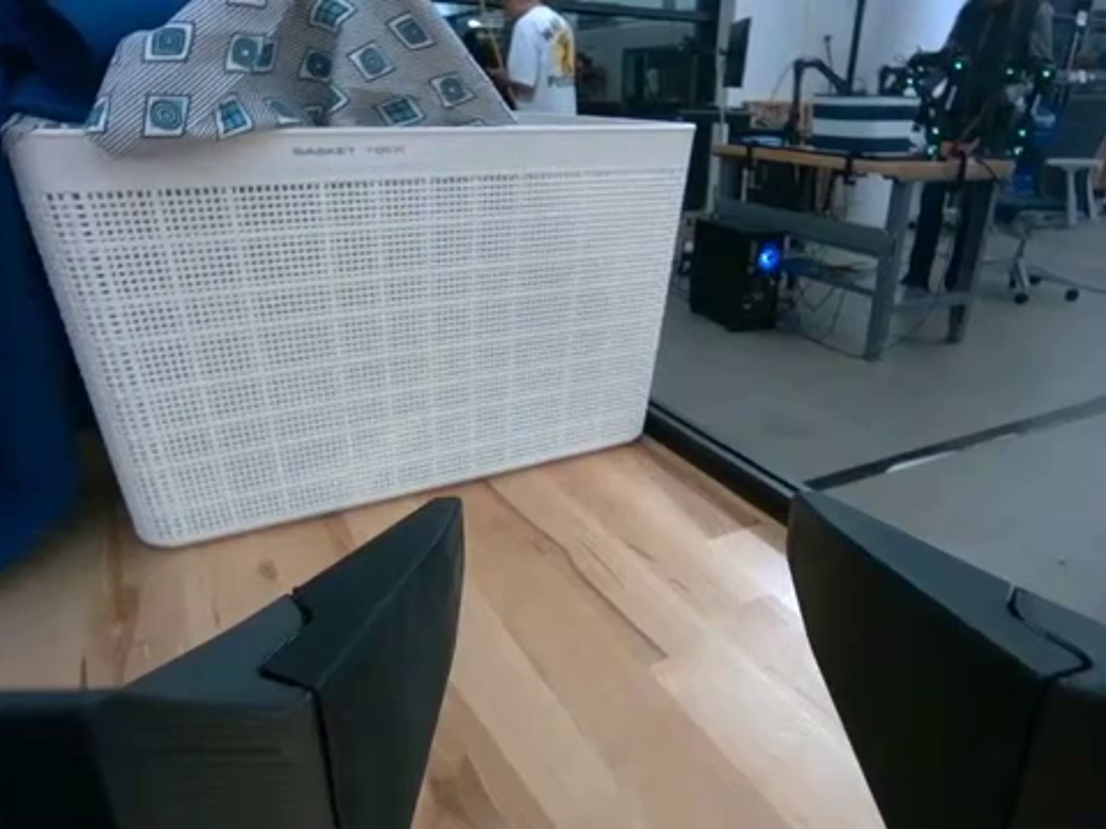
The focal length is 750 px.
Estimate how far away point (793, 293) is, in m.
3.670
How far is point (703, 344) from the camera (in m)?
3.471
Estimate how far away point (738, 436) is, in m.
2.581
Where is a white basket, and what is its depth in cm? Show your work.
Position in the image: (369, 323)
Endpoints: (73, 337), (658, 327)
Size in pixels = √((658 - 73)² + (337 - 327)²) = 585 px
True size ≈ 32.8 cm
Distance from the camera = focal length · true size / size in pixels = 750 · 32.8 / 585 = 42.1 cm
